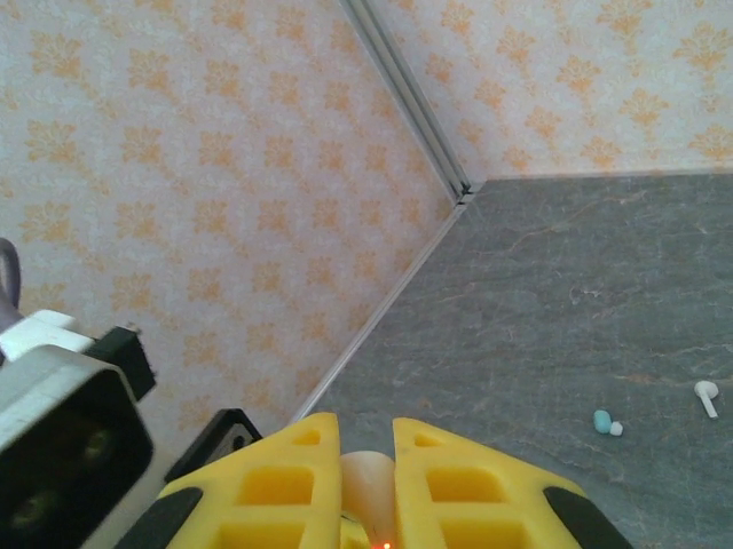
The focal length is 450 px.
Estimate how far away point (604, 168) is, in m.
0.672
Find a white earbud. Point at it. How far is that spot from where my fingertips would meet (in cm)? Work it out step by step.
Where the fingertips would meet: pixel (372, 438), depth: about 9.3 cm
White earbud: pixel (706, 389), depth: about 39.0 cm
Ahead = object depth - fingertip depth = 39.0 - 9.3 = 29.7 cm
Right of the fingertips: about 29.4 cm
Down from the fingertips: about 6.9 cm
Distance = sqrt(ahead^2 + right^2 + down^2) = sqrt(29.7^2 + 29.4^2 + 6.9^2) = 42.4 cm
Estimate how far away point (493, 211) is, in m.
0.761
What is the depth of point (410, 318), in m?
0.685
